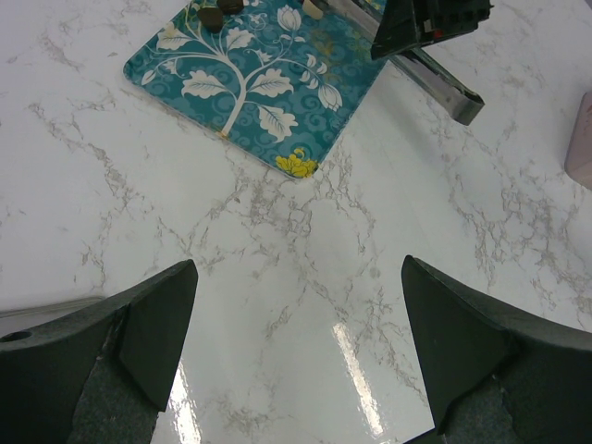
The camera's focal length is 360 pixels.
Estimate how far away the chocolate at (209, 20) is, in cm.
47.0
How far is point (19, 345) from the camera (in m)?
0.066
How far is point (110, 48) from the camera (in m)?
0.454
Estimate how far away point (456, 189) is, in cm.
46.8
